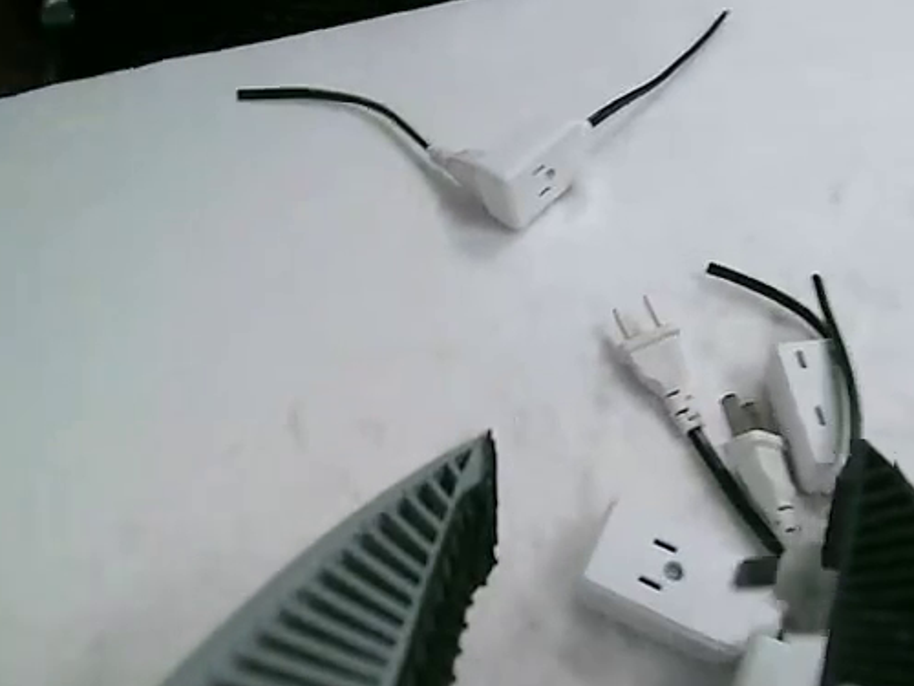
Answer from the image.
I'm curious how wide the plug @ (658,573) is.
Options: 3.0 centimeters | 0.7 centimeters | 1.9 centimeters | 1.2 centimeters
3.0 centimeters
